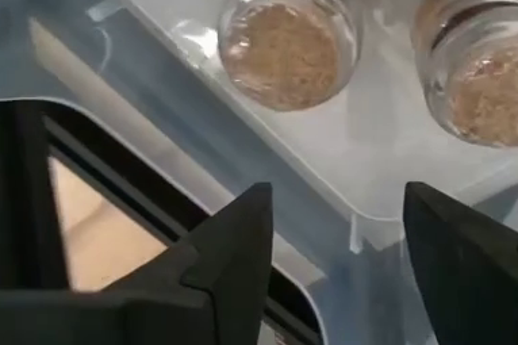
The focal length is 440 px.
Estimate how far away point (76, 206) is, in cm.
25.6
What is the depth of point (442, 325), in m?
0.083
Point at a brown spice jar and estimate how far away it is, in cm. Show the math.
Location: (279, 57)
Endpoints: (222, 57), (337, 57)
Size in pixels = 337 − 222 = 115 px
Real size ≈ 3.0 cm
Depth = focal length × real size ÷ size in pixels = 440 × 3.0 ÷ 115 = 11.5 cm
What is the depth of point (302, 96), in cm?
11.7
